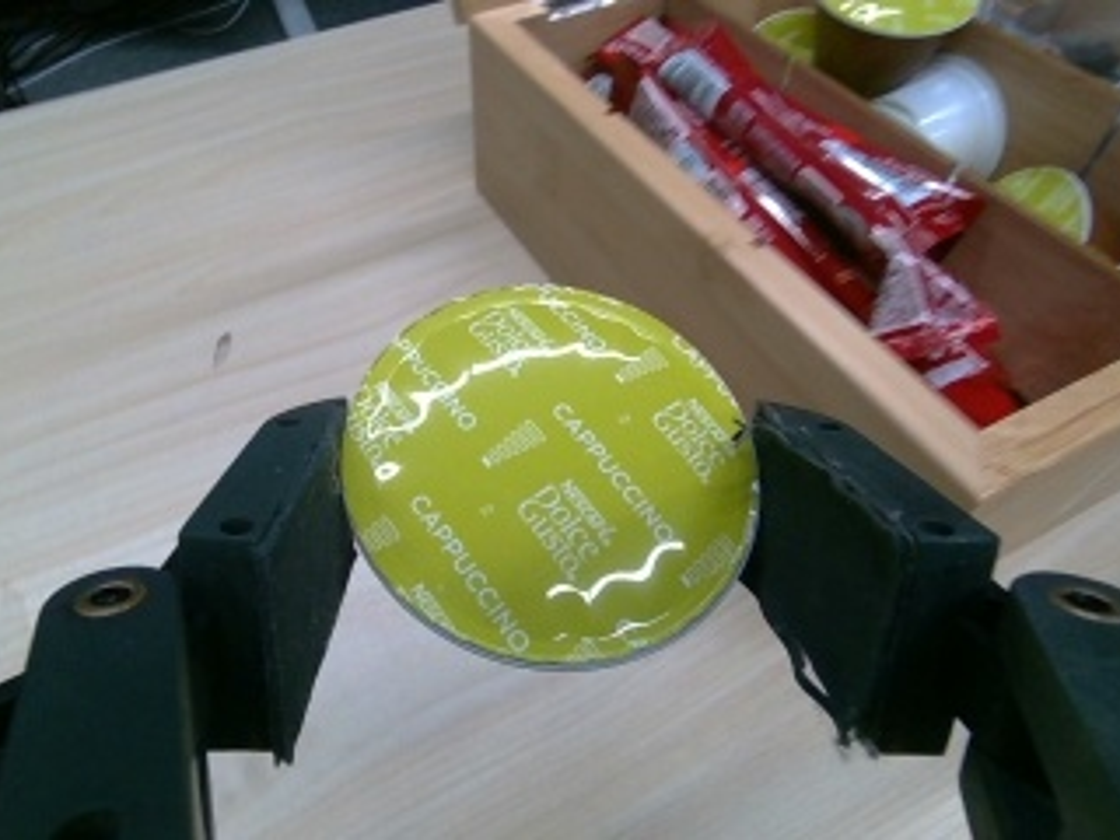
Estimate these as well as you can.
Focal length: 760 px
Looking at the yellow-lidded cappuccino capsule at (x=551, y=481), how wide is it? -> 4.8 cm.
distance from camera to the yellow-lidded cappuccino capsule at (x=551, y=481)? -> 8.6 cm.
